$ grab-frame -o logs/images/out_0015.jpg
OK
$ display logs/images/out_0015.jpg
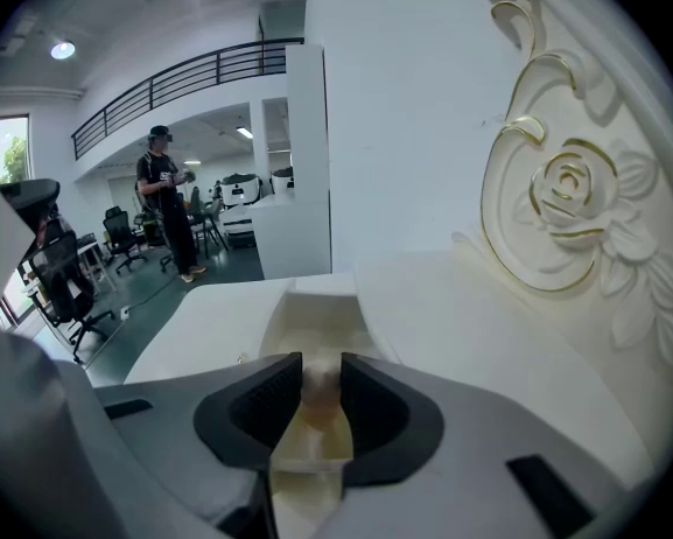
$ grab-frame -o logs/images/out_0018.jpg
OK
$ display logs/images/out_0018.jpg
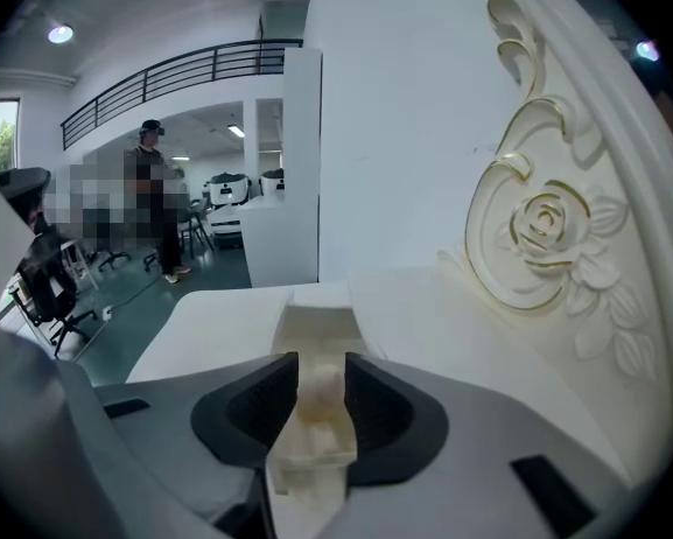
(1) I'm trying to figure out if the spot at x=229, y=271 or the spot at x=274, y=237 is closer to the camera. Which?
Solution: the spot at x=274, y=237
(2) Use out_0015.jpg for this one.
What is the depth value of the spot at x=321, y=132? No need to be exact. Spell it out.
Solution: nine hundred eighty-three millimetres
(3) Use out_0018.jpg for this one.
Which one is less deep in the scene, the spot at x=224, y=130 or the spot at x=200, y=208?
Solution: the spot at x=200, y=208
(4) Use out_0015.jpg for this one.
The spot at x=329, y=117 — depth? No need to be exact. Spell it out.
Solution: eight hundred fifty-eight millimetres
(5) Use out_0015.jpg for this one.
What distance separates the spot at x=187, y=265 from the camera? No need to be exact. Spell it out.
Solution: one thousand seven hundred thirteen millimetres
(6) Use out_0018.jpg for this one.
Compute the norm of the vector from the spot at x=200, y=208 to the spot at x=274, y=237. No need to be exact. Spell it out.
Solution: one thousand seven hundred ninety-three millimetres
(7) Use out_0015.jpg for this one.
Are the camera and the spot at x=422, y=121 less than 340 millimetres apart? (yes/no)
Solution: yes
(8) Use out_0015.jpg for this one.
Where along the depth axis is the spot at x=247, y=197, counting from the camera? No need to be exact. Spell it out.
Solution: two thousand one hundred ninety-one millimetres
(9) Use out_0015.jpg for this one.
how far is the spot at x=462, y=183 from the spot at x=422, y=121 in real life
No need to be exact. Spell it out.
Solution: one hundred thirty-four millimetres
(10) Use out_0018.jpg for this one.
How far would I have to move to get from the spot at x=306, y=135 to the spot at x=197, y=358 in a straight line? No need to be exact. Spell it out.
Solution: one thousand three hundred two millimetres
